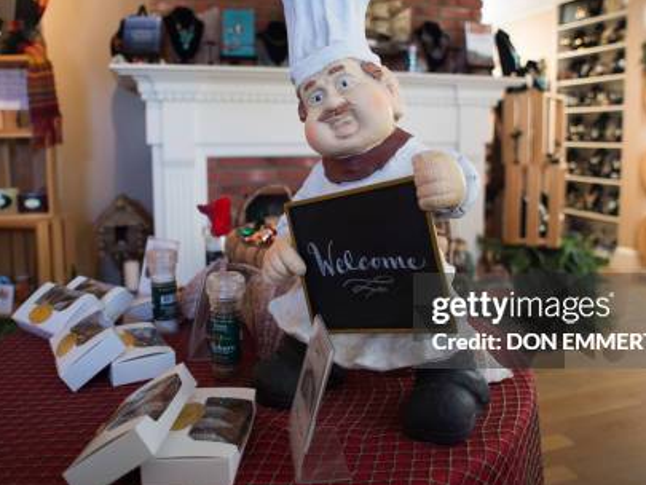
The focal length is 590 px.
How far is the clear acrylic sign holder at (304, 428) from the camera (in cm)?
72.0
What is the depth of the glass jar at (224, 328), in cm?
105.1
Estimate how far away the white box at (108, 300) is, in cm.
128.9
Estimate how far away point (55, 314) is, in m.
1.18
